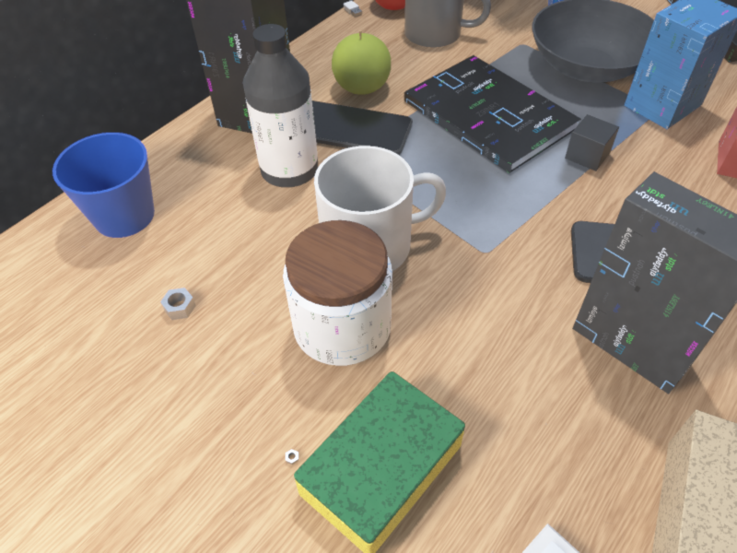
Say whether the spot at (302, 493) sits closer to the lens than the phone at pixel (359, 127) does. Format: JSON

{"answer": true}

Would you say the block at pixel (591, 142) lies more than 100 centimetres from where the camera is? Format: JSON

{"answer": false}

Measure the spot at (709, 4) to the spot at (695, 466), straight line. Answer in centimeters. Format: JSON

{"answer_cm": 51.7}

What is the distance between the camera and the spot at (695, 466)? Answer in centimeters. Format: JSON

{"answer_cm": 44.2}

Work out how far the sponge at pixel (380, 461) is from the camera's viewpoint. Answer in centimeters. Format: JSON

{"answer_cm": 47.1}

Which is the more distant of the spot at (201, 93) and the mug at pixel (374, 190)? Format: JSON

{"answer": "spot at (201, 93)"}

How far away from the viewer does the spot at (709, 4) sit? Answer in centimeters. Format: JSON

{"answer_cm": 69.8}

